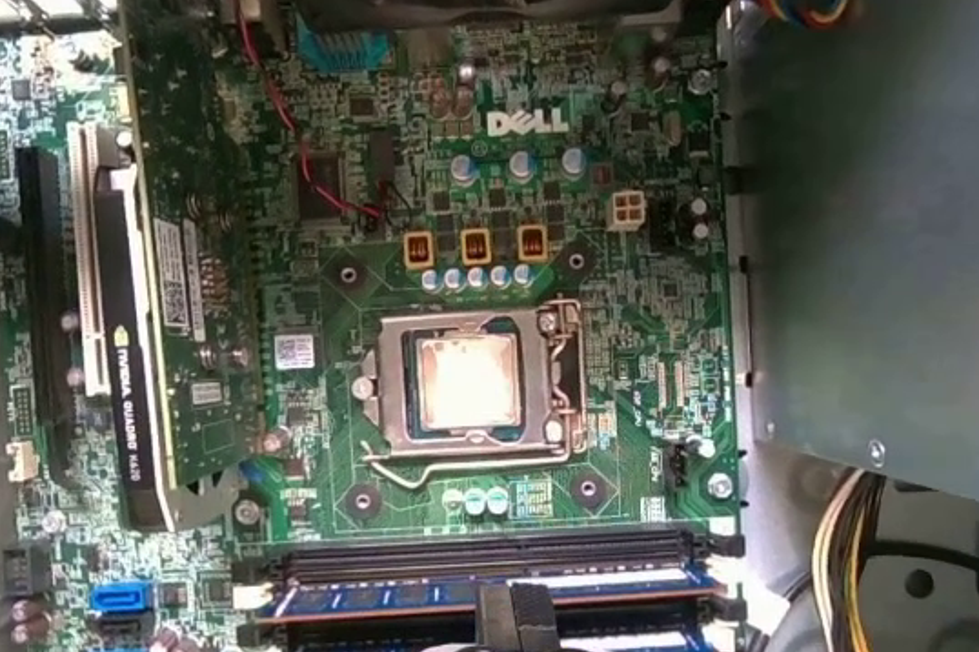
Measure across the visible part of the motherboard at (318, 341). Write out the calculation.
Physical size: about 24.3 cm
Edge pixels: (2, 352), (728, 328)
Apparent size = sqrt((728 - 2)^2 + (352 - 328)^2) = 726 px
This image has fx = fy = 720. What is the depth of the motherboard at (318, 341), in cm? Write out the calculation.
Depth = focal length * physical size / apparent size = 720 * 24.3 / 726 = 24.1 cm
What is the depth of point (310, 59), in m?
0.232
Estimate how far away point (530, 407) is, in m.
0.233
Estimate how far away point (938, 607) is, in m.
0.248
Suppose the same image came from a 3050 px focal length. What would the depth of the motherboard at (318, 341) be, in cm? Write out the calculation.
Depth = focal length * physical size / apparent size = 3050 * 24.3 / 726 = 102.1 cm
